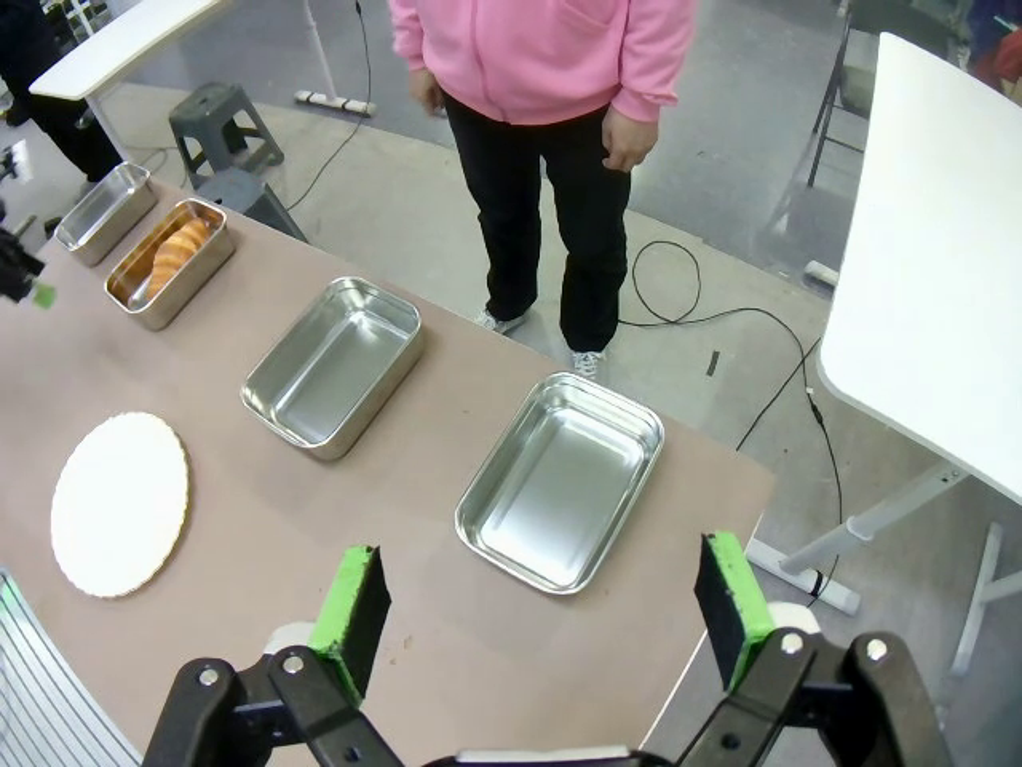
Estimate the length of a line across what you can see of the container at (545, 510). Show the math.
Actual size: about 13.4 cm
Opposite edges: (499, 443), (625, 518)
Size in pixels = sqrt((625 - 499)^2 + (518 - 443)^2) = 147 px
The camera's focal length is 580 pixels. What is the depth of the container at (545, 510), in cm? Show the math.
Distance = focal length * actual size / size in pixels = 580 * 13.4 / 147 = 52.9 cm
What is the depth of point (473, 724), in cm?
44.2
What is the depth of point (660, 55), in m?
0.684
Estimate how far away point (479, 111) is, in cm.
89.9
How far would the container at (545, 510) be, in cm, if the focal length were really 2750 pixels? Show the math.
Distance = focal length * actual size / size in pixels = 2750 * 13.4 / 147 = 250.7 cm
